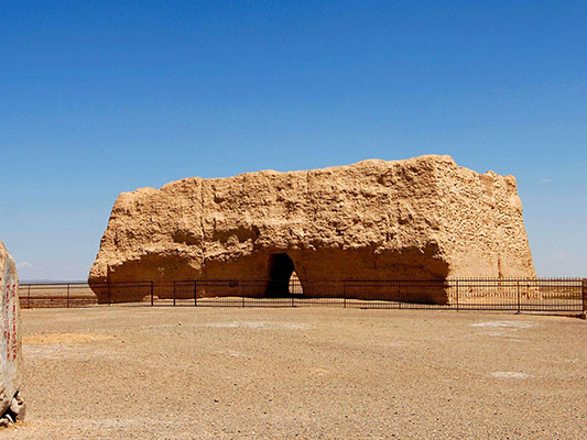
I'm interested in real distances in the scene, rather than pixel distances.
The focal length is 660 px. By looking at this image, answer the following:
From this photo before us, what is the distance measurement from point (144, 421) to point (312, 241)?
20.2m

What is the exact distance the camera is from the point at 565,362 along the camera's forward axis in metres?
11.4

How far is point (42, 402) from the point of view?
8013mm

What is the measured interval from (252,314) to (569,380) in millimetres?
11421

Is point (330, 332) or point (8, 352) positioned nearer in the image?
point (8, 352)

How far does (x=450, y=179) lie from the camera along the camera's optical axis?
86.0 feet

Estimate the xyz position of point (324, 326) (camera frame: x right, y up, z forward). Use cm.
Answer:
(75, -258, 1617)

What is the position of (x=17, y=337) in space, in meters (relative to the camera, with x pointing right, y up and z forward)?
(-2.88, -1.22, 6.83)

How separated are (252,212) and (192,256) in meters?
3.35

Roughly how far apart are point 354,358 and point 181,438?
5.64 metres

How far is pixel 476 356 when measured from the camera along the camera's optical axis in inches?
466

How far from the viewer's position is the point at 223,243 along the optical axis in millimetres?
28973

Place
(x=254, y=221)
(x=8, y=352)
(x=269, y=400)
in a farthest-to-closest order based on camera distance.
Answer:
(x=254, y=221) > (x=269, y=400) > (x=8, y=352)

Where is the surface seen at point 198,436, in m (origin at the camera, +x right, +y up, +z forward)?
(-0.92, -2.10, 6.41)

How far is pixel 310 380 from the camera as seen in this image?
960 centimetres

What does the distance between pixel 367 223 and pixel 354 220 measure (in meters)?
0.58

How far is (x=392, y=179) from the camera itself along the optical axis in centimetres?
2652

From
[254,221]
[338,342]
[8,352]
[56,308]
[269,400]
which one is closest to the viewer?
[8,352]

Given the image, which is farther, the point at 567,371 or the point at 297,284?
the point at 297,284

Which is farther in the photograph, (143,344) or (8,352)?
(143,344)

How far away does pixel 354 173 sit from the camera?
90.1ft

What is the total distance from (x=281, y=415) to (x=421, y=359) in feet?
15.5

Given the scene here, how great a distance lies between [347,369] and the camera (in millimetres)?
10488
